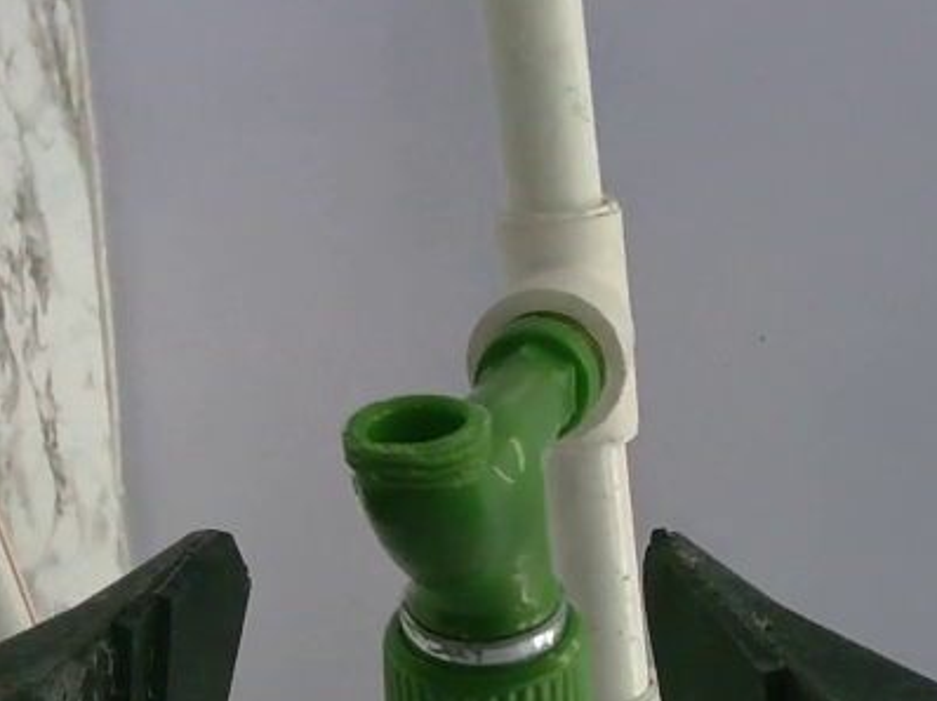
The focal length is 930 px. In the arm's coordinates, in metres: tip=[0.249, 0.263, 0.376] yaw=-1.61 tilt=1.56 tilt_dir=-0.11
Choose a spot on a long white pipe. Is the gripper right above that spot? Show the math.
Long white pipe: at (526, 48)
Going straight down, the gripper lands at: (439, 550)
Offset right in the image ≈ -0.006 m, ignoring height (the point only appears right of the landing spot because of the viewpoint)
Offset up in the image ≈ 0.128 m
Image right, in the arm's axes = (cos(yaw), sin(yaw)) = (cos(-1.61), sin(-1.61)) = (-0.039, -0.999)
Image up, in the arm's axes = (-sin(yaw), cos(yaw)) = (0.999, -0.039)
Move = offset right × image right + offset up × image up = -0.006 × (-0.039, -0.999) + 0.128 × (0.999, -0.039) = (0.128, 0.001) m
Goal = tip + move = (0.249, 0.263) + (0.128, 0.001) = (0.377, 0.264) m
Length of the move = √(0.128² + 0.001²) = 0.128 m
Lined up (within 0.02 m)? 0.128 ≥ 0.02, so no
